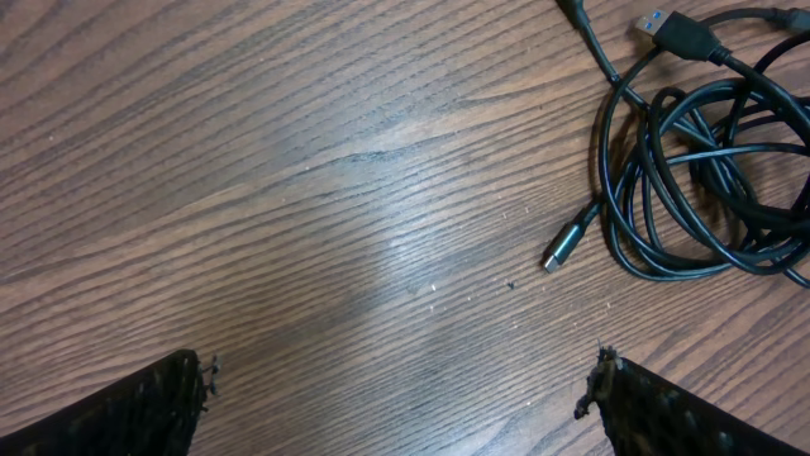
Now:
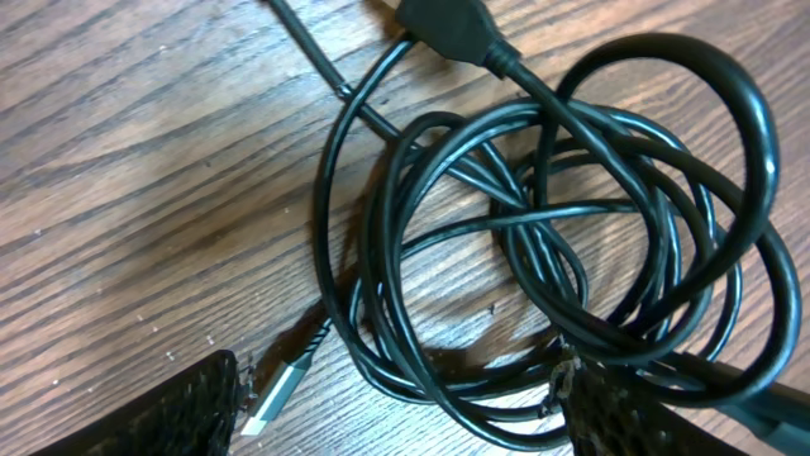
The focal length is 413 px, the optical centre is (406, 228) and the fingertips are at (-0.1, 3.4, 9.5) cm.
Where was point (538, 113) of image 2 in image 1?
[733, 89]
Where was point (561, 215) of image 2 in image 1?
[743, 151]
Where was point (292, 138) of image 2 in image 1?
[584, 101]
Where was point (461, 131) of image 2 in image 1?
[684, 99]
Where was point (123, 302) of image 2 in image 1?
[487, 177]
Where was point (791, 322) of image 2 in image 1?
out of view
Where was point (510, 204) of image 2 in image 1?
[709, 145]
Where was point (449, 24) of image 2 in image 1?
[689, 40]
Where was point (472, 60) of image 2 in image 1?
[702, 57]
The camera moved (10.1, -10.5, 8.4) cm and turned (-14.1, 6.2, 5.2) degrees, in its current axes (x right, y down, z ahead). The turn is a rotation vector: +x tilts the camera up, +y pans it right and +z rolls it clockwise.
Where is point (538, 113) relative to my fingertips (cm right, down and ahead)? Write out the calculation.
Same point in image 1: (733, 89)
Lens distortion: small
Without the rotation = (733, 89) rotated by (14.1, -6.2, -5.2) degrees = (683, -50)
Disparity in y = -50 − 113 = -163 px
Pixels from centre = -50 − 228 = -278 px
Depth = (focal length × move down − pixels from centre × move ahead) ÷ disparity = (413 × (-10.5) − (-278) × 8.4) ÷ (-163) = (-4336.5 − (-2335.2)) ÷ (-163) = -2001.3 ÷ (-163) = 12.3 cm
Right of the camera = (x − centre x) × depth ÷ focal length = (538 − 406) × 12.3 ÷ 413 = 3.9 cm
Down from the camera = (y − centre y) × depth ÷ focal length = (113 − 228) × 12.3 ÷ 413 = -3.4 cm
From the fingertips = (right, down, depth) − fingertips = (3.9, -3.4, 12.3) − (-0.1, 3.4, 9.5) = (4.0, -6.8, 2.8) cm
Would closing now pinch that exact spot? no
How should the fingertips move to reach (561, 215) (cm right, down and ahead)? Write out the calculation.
Same point in image 1: (743, 151)
Lens distortion: small
Without the rotation = (743, 151) rotated by (14.1, -6.2, -5.2) degrees = (686, 20)
Disparity in y = 20 − 215 = -195 px
Pixels from centre = 20 − 228 = -208 px
Depth = (focal length × move down − pixels from centre × move ahead) ÷ disparity = (413 × (-10.5) − (-208) × 8.4) ÷ (-195) = (-4336.5 − (-1747.2)) ÷ (-195) = -2589.3 ÷ (-195) = 13.3 cm
Right of the camera = (x − centre x) × depth ÷ focal length = (561 − 406) × 13.3 ÷ 413 = 5.0 cm
Down from the camera = (y − centre y) × depth ÷ focal length = (215 − 228) × 13.3 ÷ 413 = -0.4 cm
From the fingertips = (right, down, depth) − fingertips = (5.0, -0.4, 13.3) − (-0.1, 3.4, 9.5) = (5.1, -3.8, 3.8) cm
Would closing now pinch that exact spot? no
